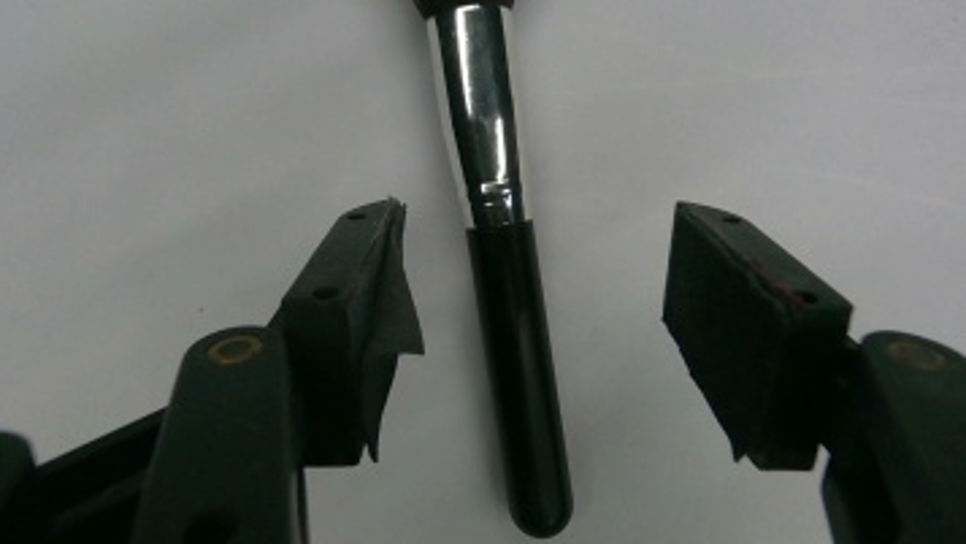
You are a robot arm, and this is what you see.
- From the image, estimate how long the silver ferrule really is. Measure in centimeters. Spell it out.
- Five centimetres
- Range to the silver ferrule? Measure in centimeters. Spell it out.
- Fourteen centimetres
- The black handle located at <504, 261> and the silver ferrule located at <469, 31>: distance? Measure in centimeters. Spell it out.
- Five centimetres
